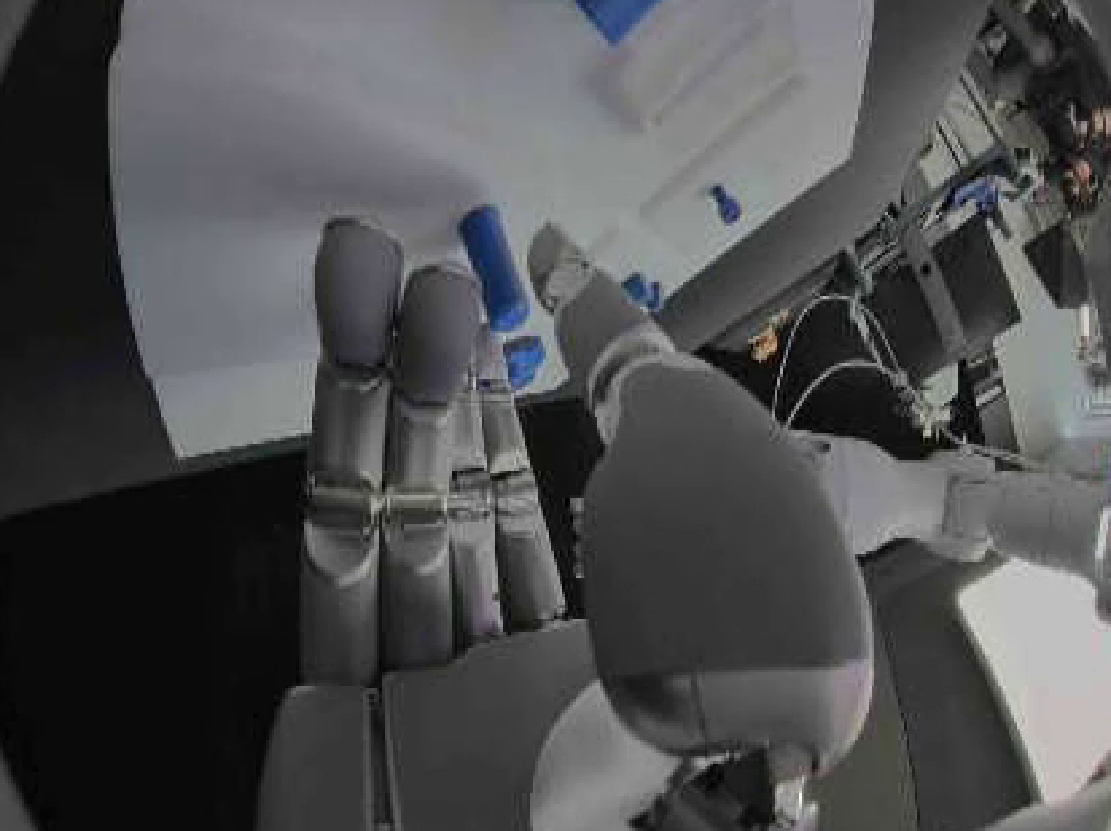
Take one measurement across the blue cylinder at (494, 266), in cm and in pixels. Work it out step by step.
Physical size ≈ 4.1 cm
Endpoints: (476, 208), (513, 326)
Apparent size = √((513 - 476)² + (326 - 208)²) = 124 px
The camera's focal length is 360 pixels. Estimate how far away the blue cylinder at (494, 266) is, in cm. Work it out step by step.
Depth = focal length · physical size / apparent size = 360 · 4.1 / 124 = 11.9 cm
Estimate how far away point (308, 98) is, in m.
0.067
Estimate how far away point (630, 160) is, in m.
0.153
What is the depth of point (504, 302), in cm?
11.9
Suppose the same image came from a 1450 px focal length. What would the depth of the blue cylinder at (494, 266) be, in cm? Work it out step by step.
Depth = focal length · physical size / apparent size = 1450 · 4.1 / 124 = 47.9 cm
